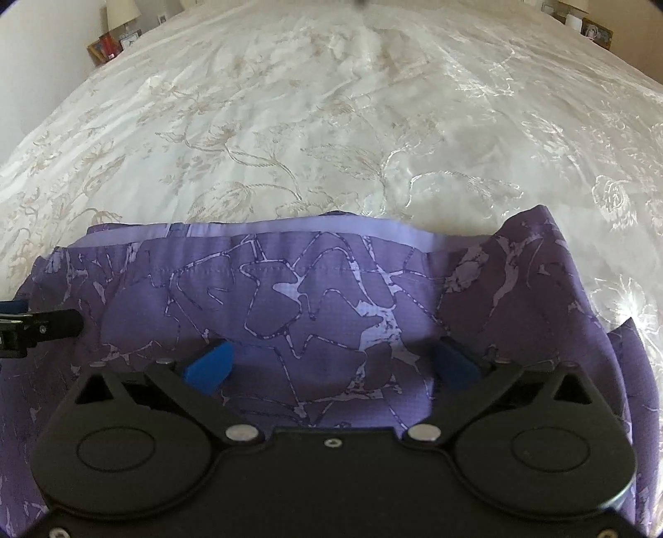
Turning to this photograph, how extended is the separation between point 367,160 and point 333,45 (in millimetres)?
314

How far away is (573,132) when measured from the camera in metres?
0.221

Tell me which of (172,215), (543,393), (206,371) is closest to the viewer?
(543,393)

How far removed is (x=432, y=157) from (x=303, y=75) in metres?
0.213

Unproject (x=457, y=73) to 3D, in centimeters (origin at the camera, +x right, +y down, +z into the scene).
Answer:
(14.8, -25.1, 29.4)

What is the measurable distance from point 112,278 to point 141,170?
4.91 inches

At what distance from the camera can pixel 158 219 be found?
193mm

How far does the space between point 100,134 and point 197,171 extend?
0.262 metres

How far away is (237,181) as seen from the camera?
212mm

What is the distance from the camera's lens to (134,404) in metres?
0.058

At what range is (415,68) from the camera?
30.4 cm

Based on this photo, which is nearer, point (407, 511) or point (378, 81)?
point (407, 511)

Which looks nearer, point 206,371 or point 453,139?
point 206,371

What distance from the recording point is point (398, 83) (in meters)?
0.281

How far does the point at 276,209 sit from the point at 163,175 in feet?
0.391

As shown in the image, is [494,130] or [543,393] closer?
[543,393]

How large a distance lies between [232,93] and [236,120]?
0.268 feet

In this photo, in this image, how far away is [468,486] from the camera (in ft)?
0.134

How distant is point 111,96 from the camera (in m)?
0.381

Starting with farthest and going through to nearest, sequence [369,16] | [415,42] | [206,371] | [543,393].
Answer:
[369,16], [415,42], [206,371], [543,393]

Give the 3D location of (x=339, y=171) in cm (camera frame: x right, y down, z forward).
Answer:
(0.2, -7.7, 21.0)

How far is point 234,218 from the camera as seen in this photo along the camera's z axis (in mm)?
193

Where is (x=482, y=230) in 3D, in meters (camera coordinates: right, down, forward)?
(0.090, -0.030, 0.174)
